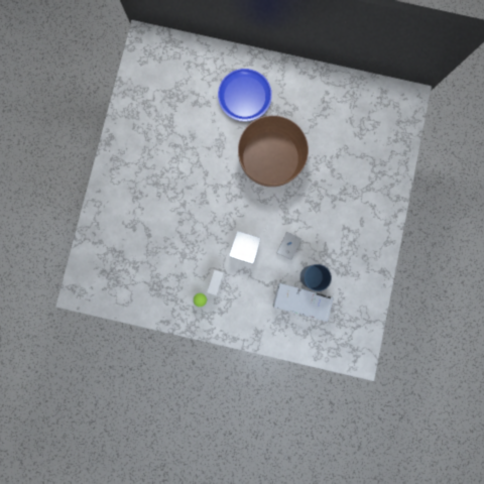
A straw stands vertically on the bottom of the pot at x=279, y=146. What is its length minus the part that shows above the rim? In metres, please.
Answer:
0.08 m.
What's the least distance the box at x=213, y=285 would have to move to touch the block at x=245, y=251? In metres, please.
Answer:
0.05 m.
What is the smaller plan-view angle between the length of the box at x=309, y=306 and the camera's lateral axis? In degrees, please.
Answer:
15°.
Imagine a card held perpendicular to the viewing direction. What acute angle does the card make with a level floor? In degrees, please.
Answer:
4°.
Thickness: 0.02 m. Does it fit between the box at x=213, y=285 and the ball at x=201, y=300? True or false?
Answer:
False.
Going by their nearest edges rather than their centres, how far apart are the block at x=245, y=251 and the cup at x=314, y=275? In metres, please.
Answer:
0.14 m.
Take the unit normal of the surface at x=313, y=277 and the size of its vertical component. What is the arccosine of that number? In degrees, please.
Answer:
0°.
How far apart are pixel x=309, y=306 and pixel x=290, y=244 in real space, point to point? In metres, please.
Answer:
0.18 m.
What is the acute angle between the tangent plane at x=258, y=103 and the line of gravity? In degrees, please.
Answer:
88°.
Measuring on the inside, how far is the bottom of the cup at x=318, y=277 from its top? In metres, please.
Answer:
0.08 m.
